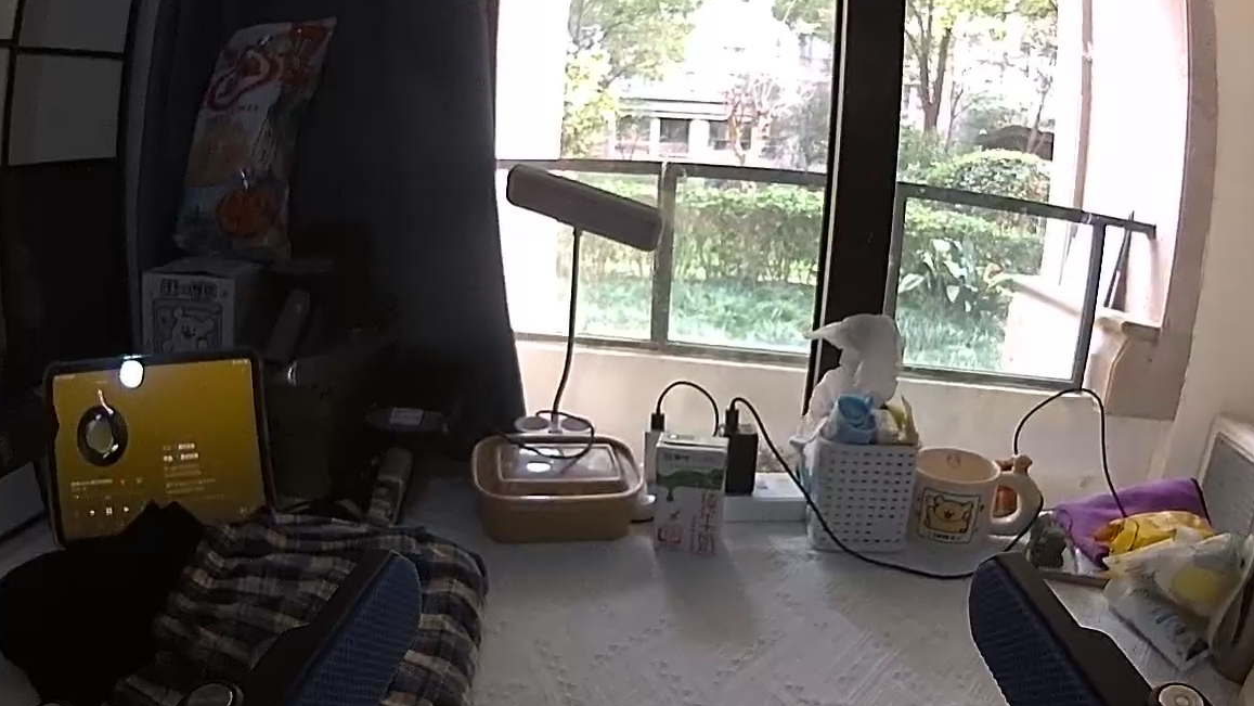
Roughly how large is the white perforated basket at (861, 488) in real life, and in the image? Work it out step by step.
Actual span ≈ 9.8 cm
Edges: (809, 492), (911, 499)
Span in the image = √((911 − 809)² + (499 − 492)²) = 102 px
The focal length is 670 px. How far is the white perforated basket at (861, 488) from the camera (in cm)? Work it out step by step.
Distance from the camera = focal length × actual span / span in the image = 670 × 9.8 / 102 = 64.4 cm
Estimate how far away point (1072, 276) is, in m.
2.108
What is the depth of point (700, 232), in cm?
216.9
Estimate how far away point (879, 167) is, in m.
0.677
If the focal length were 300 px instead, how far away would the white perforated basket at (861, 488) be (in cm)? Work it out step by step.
Distance from the camera = focal length × actual span / span in the image = 300 × 9.8 / 102 = 28.8 cm
